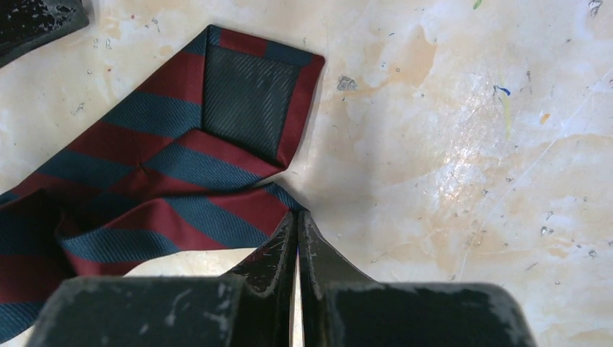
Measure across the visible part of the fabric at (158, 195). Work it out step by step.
True size ≈ 8.4 cm
Endpoints: (98, 121), (202, 249)
Size in pixels = √((202 − 98)² + (249 − 121)²) = 165 px
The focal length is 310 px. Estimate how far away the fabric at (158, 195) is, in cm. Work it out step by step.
Distance = focal length × true size / size in pixels = 310 × 8.4 / 165 = 15.8 cm
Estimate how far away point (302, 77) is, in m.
0.129
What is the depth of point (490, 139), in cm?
12.2
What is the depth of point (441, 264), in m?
0.144
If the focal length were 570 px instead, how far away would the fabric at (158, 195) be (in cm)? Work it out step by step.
Distance = focal length × true size / size in pixels = 570 × 8.4 / 165 = 29.0 cm
